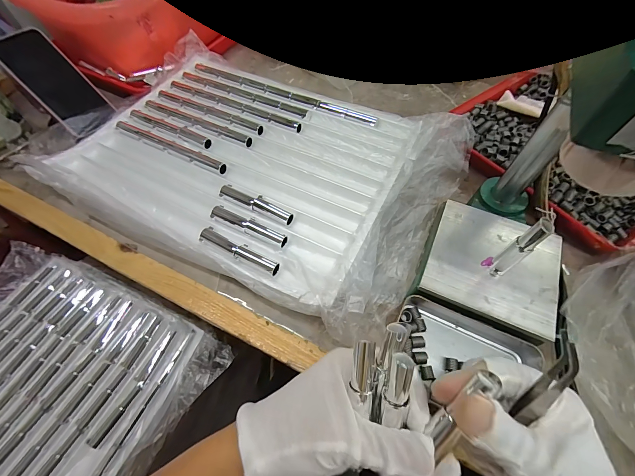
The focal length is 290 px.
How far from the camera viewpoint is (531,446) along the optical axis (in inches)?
5.58

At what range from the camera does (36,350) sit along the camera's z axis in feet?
1.407

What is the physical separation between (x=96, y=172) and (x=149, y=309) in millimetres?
215

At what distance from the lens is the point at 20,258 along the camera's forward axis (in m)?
0.495

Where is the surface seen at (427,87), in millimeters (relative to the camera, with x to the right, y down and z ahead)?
(204, -278, 539)

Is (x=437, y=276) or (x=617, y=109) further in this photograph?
(x=437, y=276)

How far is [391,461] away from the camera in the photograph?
0.157 metres

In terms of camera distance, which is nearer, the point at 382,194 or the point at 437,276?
the point at 437,276

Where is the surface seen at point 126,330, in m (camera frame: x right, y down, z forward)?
(-0.295, 0.142, 0.450)

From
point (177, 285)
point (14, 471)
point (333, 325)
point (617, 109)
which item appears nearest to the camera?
point (617, 109)

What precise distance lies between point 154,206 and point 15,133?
261 millimetres

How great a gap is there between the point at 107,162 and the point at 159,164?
7.8 centimetres

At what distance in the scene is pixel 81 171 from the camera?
15.34 inches

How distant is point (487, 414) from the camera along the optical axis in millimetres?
145

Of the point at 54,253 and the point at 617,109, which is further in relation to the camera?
the point at 54,253

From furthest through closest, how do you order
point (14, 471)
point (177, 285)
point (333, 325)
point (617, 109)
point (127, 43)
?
1. point (127, 43)
2. point (14, 471)
3. point (177, 285)
4. point (333, 325)
5. point (617, 109)

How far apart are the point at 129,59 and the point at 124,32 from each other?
0.055 meters

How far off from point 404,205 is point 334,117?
17.9 centimetres

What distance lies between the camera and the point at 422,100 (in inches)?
20.49

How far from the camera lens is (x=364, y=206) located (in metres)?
0.354

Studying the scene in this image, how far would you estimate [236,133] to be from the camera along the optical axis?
0.426m

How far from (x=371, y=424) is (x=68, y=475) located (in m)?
0.431

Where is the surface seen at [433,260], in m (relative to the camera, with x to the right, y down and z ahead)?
(0.120, 0.024, 0.302)
